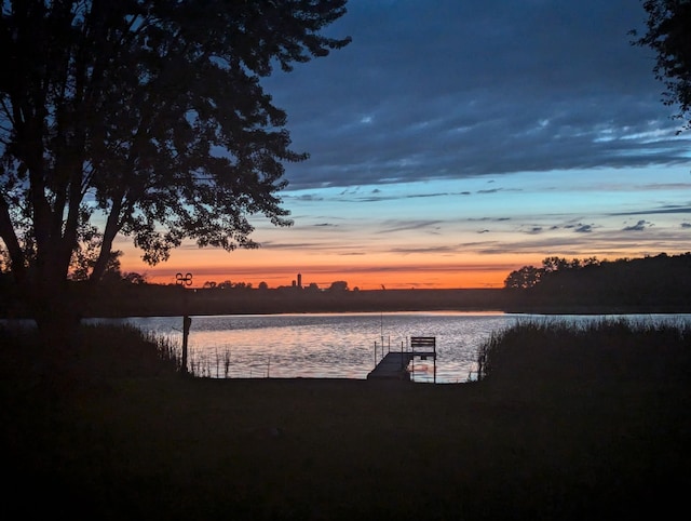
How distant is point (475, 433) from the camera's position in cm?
1007

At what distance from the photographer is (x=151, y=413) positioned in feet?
39.2

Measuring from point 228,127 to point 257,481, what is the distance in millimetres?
9086

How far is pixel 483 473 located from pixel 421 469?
0.71 m

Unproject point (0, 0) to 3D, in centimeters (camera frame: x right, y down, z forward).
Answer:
(-679, -511, 1385)

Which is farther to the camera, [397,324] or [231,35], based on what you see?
[397,324]

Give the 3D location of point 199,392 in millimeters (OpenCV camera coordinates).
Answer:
(-3048, 2756, 14664)

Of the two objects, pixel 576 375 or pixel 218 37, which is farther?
pixel 576 375

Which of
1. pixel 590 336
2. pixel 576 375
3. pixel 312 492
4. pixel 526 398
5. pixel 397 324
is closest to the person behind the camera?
pixel 312 492

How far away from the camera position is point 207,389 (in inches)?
600

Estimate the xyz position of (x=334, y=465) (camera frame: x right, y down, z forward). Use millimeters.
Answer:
(-137, 2471, 8500)

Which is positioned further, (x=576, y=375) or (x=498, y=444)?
(x=576, y=375)

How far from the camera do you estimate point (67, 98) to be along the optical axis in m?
14.5

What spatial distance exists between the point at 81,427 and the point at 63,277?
490 cm

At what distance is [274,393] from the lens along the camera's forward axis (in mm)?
14539

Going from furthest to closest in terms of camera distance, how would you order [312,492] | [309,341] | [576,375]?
1. [309,341]
2. [576,375]
3. [312,492]

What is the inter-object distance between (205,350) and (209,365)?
9724 mm

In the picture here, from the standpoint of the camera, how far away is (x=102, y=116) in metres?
13.3

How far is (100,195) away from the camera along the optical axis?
15141 millimetres

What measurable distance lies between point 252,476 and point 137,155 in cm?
859

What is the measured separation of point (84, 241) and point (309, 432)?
9.00m

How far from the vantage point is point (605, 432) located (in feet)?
33.6

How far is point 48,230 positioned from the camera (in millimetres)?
14484
